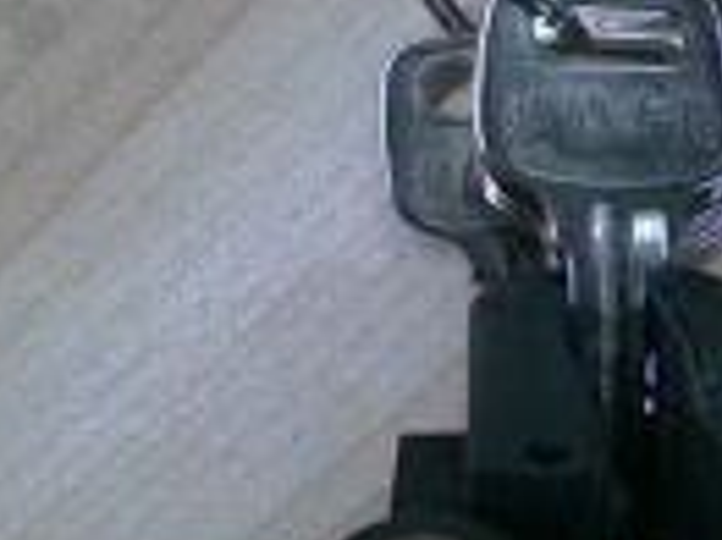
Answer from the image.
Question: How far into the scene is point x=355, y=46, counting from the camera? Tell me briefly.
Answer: The range from the camera to point x=355, y=46 is 4.9 in.

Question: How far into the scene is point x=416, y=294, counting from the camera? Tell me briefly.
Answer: The range from the camera to point x=416, y=294 is 4.8 in.

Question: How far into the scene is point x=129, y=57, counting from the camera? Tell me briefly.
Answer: The range from the camera to point x=129, y=57 is 5.1 in.

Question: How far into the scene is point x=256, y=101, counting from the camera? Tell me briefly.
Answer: The range from the camera to point x=256, y=101 is 5.0 in.

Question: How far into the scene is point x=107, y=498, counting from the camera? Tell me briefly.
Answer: The range from the camera to point x=107, y=498 is 5.0 in.

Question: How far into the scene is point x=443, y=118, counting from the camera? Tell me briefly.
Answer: The range from the camera to point x=443, y=118 is 4.7 in.

